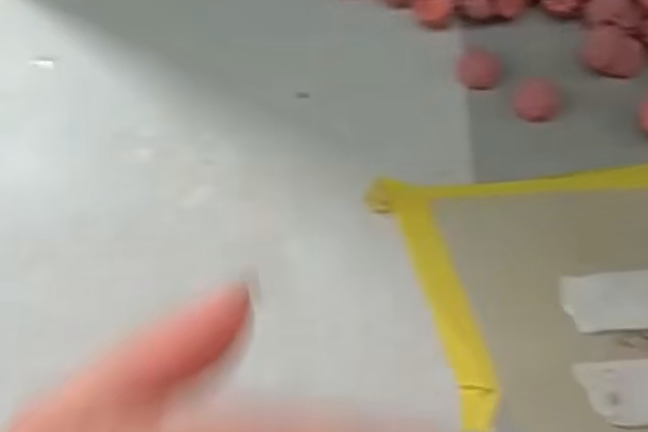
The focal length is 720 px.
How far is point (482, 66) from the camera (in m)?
0.332
